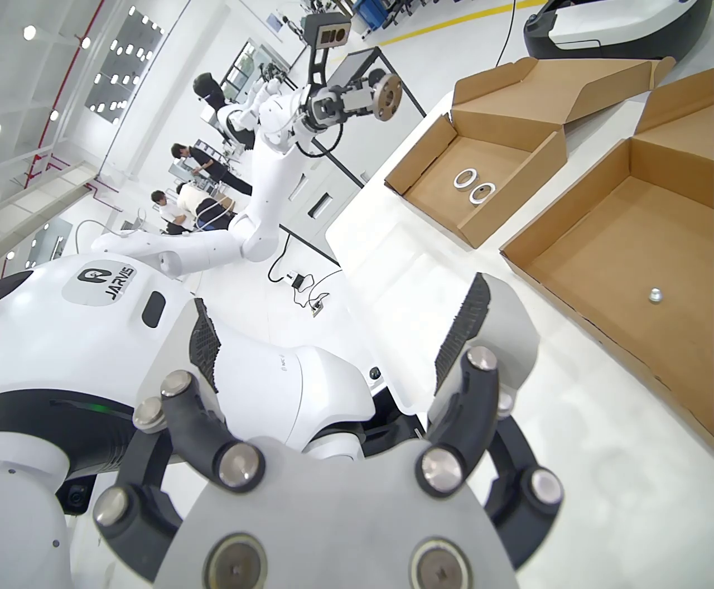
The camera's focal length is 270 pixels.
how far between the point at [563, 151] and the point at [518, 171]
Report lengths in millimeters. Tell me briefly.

Roughly 93 millimeters in a straight line.

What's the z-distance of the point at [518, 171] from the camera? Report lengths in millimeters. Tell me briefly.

414 millimeters, roughly.

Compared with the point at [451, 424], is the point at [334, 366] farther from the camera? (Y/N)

Y.

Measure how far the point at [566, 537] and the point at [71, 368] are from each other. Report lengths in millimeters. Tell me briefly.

Roughly 538 millimeters in a straight line.

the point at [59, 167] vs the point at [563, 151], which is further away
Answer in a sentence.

The point at [59, 167] is farther.

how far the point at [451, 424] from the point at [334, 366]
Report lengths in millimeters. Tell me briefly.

roughly 521 millimeters

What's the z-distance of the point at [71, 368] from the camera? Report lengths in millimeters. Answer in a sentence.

It's 255 millimeters away.

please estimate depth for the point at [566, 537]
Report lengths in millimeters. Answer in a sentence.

The point at [566, 537] sits about 249 millimeters away.

